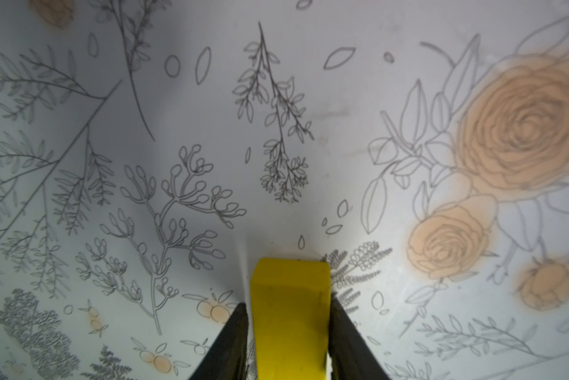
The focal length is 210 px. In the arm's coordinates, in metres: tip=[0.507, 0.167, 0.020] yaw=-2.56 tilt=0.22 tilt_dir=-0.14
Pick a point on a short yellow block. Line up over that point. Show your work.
Short yellow block: pixel (290, 284)
Going straight down, the gripper lands at: (286, 314)
Error right in the picture ≈ 0.003 m
Error up in the picture ≈ 0.022 m
Picture right, in the arm's axes = (cos(yaw), sin(yaw)) = (cos(-2.56), sin(-2.56)) = (-0.836, -0.549)
Picture up, in the arm's axes = (-sin(yaw), cos(yaw)) = (0.549, -0.836)
Move = error right × picture right + error up × picture up = 0.003 × (-0.836, -0.549) + 0.022 × (0.549, -0.836) = (0.010, -0.020) m
Target = tip + move = (0.507, 0.167) + (0.010, -0.020) = (0.517, 0.147) m
Distance to move = √(0.010² + (-0.020)²) = 0.022 m
Lined up before moving (within 0.02 m)? 0.022 ≥ 0.02, so no
